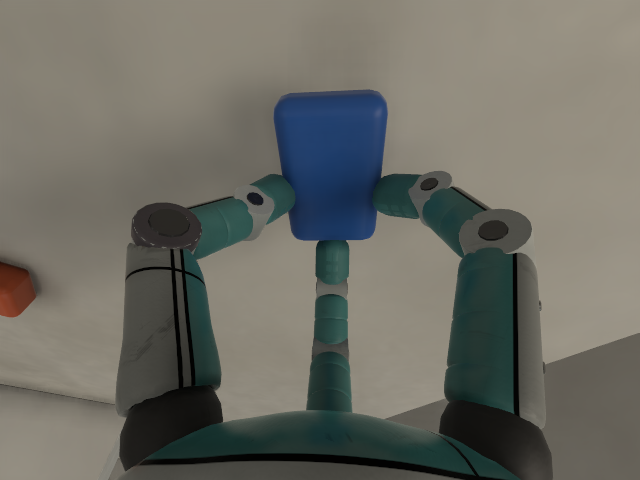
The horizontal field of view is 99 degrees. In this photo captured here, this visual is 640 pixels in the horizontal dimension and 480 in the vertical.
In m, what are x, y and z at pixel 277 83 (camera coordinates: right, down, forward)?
(-0.020, -0.075, 0.131)

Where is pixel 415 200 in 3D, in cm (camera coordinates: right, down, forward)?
(3.0, -1.3, 8.7)

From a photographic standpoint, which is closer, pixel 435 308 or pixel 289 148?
pixel 289 148

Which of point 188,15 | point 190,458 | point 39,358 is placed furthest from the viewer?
point 39,358

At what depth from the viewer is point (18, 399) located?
1.544ft

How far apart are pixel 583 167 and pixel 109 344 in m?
0.482

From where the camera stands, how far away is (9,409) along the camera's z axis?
1.505ft

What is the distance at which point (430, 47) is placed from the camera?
0.388 ft

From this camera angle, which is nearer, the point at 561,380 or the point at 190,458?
the point at 190,458

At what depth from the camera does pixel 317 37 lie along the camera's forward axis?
0.118m

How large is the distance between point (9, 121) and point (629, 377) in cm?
118.3

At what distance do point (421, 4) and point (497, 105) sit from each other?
5.9cm

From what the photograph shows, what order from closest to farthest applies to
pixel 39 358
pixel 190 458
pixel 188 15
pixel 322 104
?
pixel 190 458 → pixel 322 104 → pixel 188 15 → pixel 39 358

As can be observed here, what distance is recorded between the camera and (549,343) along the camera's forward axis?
288 millimetres

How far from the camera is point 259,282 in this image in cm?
23.9

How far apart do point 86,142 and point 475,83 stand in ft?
0.683

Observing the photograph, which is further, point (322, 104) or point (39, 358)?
point (39, 358)

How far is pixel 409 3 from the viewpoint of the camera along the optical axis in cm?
10.9

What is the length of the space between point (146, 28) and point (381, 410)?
556mm

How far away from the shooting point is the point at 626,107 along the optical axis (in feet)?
0.429

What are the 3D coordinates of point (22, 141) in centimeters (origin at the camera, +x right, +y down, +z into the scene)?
(-17.1, -5.7, 15.8)

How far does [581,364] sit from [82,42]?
117.9cm

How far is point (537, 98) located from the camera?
0.130 m
